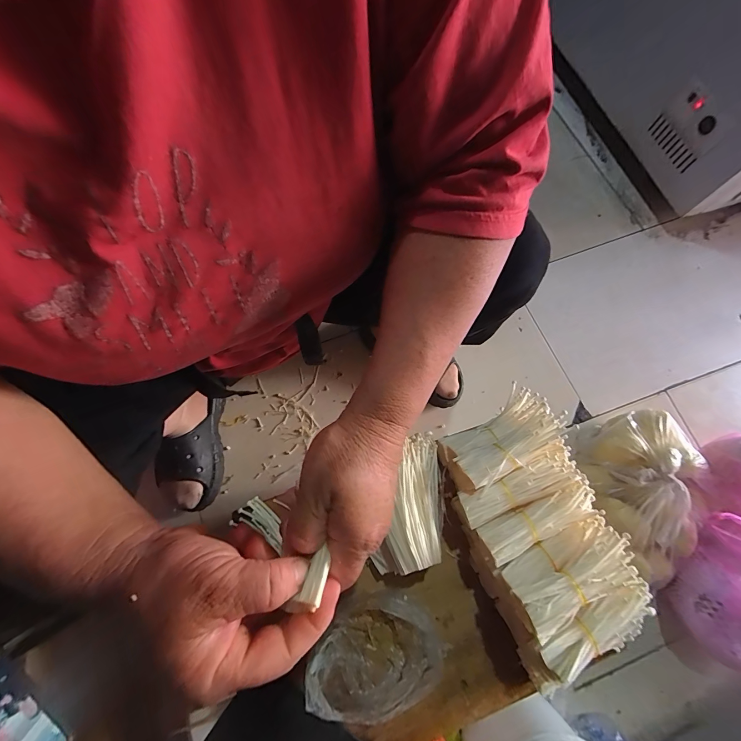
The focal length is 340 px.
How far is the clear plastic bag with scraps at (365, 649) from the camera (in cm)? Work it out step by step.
Opposite edges: (307, 657), (443, 657)
True span ≈ 13.6 cm
Span in pixels = 443 − 307 = 136 px
Depth = focal length × true span ÷ span in pixels = 340 × 13.6 ÷ 136 = 34.0 cm
